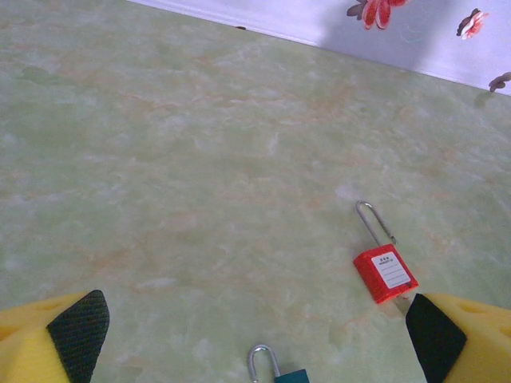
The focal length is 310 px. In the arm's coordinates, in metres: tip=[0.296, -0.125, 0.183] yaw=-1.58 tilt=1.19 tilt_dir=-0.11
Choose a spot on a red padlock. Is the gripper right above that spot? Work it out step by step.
Red padlock: pixel (384, 271)
Going straight down, the gripper lands at: (201, 372)
Error right in the picture: about 0.153 m
Error up in the picture: about 0.083 m
Picture right, in the arm's axes = (cos(yaw), sin(yaw)) = (cos(-1.58), sin(-1.58)) = (-0.009, -1.000)
Picture up, in the arm's axes = (-sin(yaw), cos(yaw)) = (1.000, -0.009)
Move = error right * picture right + error up * picture up = 0.153 * (-0.009, -1.000) + 0.083 * (1.000, -0.009) = (0.082, -0.154) m
Target = tip + move = (0.296, -0.125) + (0.082, -0.154) = (0.378, -0.279) m
Distance to move = sqrt(0.082^2 + (-0.154)^2) = 0.174 m
Lined up (within 0.02 m)? 0.174 >= 0.02, so no
